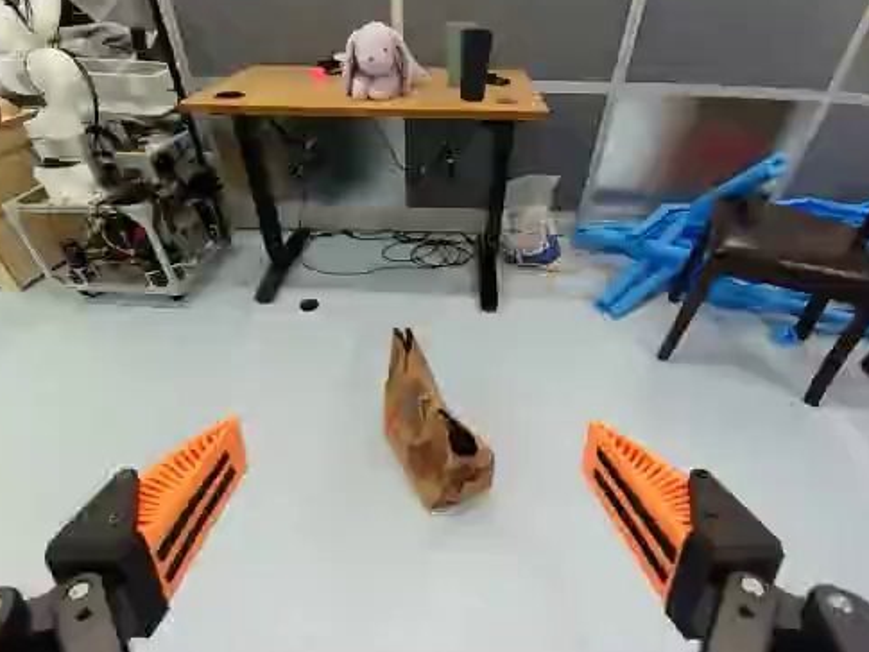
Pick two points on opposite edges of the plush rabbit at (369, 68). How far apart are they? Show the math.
Real size ≈ 19.9 cm
Endpoints: (346, 84), (406, 45)
Size in pixels = √((406 − 346)² + (84 − 45)²) = 72 px
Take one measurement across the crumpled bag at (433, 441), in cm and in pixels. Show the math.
Real size ≈ 35.9 cm
Endpoints: (387, 372), (471, 497)
Size in pixels = √((471 − 387)² + (497 − 372)²) = 151 px
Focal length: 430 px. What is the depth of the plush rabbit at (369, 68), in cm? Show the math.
Distance from the camera = focal length × real size / size in pixels = 430 × 19.9 / 72 = 118.8 cm
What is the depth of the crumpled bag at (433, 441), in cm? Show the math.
Distance from the camera = focal length × real size / size in pixels = 430 × 35.9 / 151 = 102.2 cm
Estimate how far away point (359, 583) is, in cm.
92.5
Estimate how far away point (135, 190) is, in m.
1.456
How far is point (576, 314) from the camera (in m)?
1.626
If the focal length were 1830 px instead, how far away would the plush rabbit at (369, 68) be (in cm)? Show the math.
Distance from the camera = focal length × real size / size in pixels = 1830 × 19.9 / 72 = 505.8 cm
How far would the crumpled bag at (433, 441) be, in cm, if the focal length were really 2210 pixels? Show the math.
Distance from the camera = focal length × real size / size in pixels = 2210 × 35.9 / 151 = 525.4 cm
